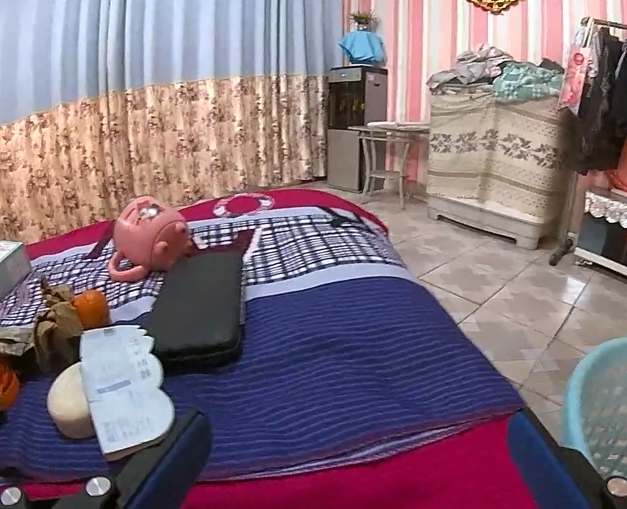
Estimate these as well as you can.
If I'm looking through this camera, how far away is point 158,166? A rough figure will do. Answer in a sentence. Point 158,166 has a depth from the camera of 2.3 meters.
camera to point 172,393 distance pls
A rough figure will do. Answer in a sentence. The distance from the camera to point 172,393 comes out to 0.2 meters.
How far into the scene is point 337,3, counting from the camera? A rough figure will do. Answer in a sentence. Point 337,3 sits 2.6 meters from the camera.
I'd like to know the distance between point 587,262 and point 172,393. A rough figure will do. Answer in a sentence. The distance separating point 587,262 and point 172,393 is roughly 2.0 meters.
